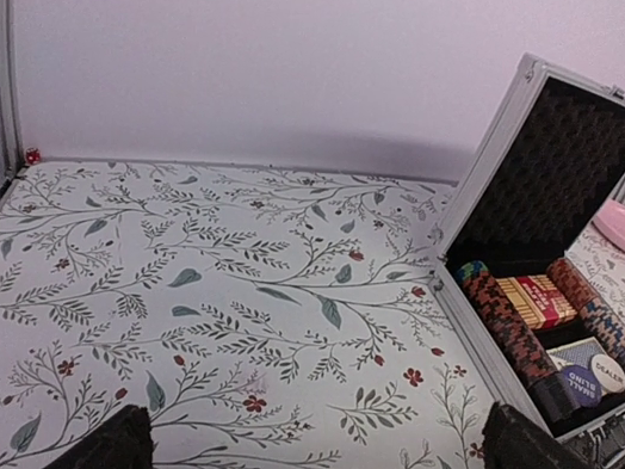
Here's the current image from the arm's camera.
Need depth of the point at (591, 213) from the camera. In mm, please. Approx. 404 millimeters
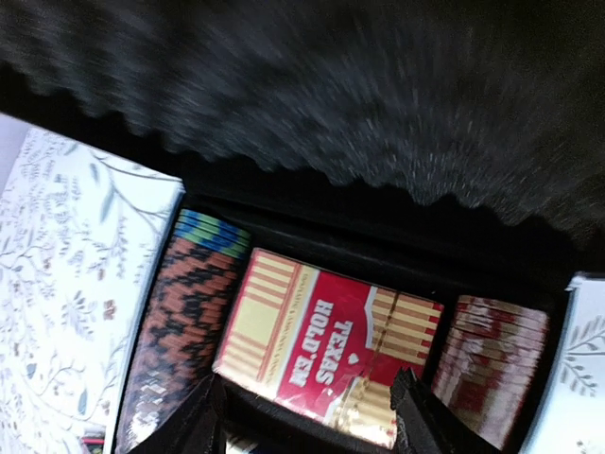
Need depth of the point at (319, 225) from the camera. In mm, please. Approx. 133 millimeters
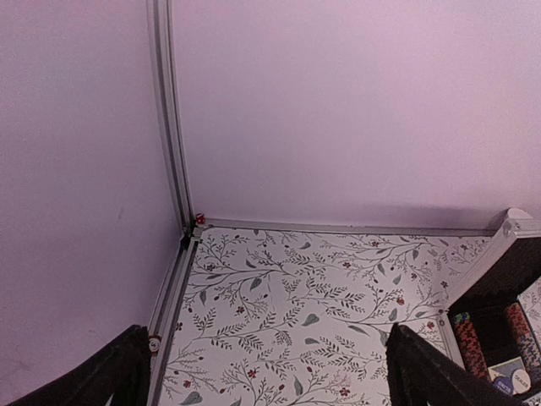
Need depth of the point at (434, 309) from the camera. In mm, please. Approx. 446 millimeters
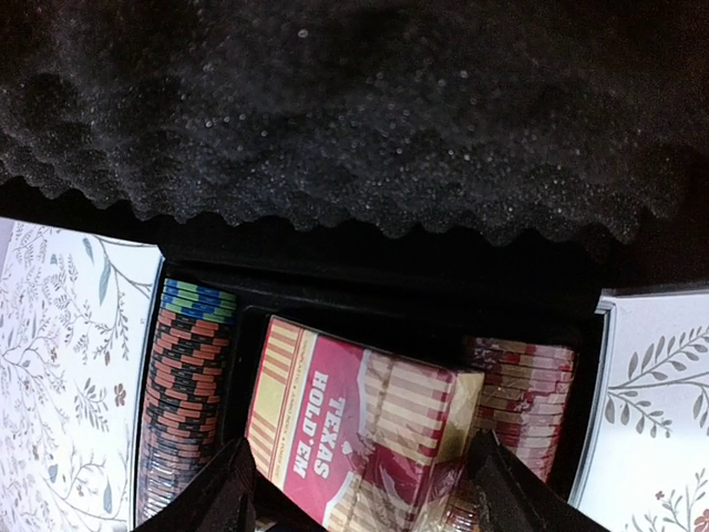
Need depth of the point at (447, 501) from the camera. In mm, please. Approx. 97 millimeters
